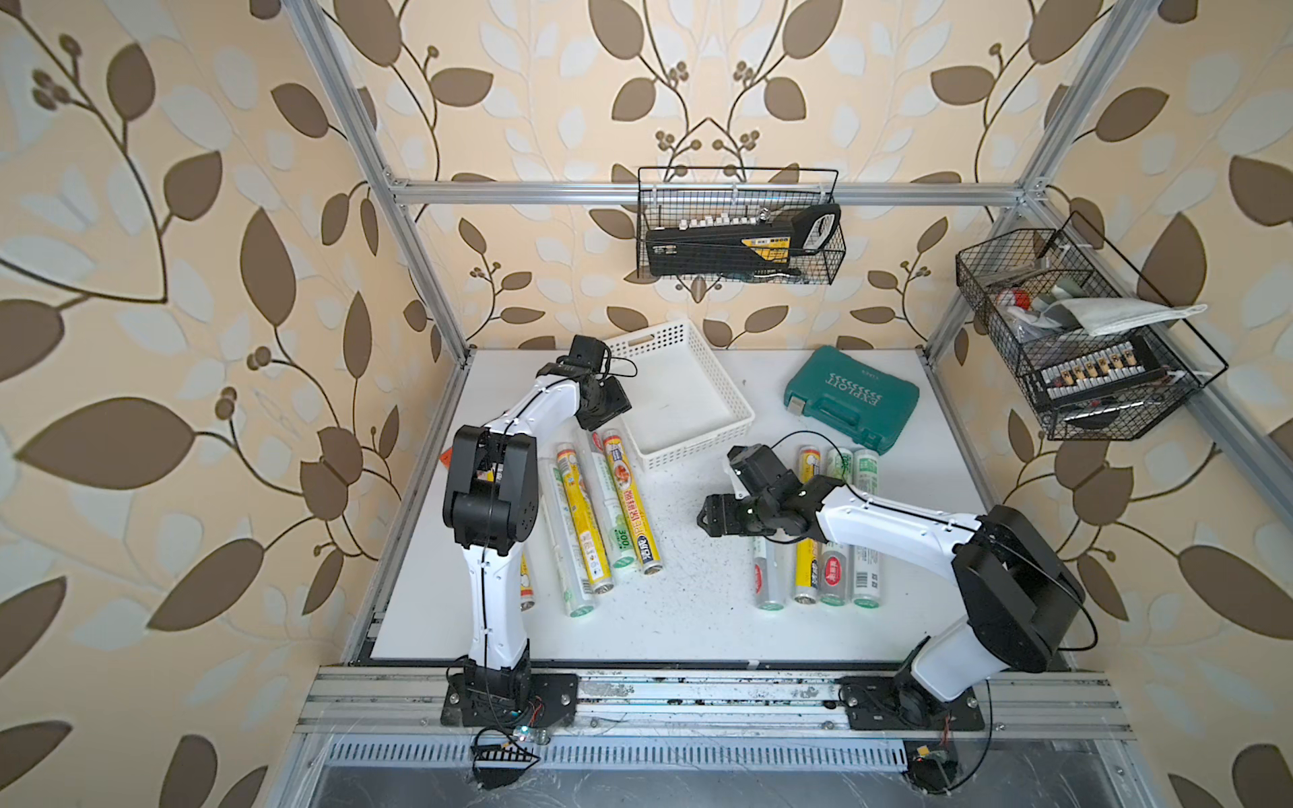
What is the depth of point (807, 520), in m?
0.636
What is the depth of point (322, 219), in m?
0.786
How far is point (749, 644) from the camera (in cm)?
81.4
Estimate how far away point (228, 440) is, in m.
0.622
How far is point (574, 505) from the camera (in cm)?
93.4
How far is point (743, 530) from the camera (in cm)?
79.1
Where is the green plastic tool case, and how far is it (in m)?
(853, 400), 1.073 m
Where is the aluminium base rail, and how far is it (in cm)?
(336, 704), 75.9 cm
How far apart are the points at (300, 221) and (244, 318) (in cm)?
18.4
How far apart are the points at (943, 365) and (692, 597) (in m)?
0.865
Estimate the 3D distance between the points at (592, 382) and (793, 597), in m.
0.499
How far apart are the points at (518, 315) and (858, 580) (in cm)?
91.0
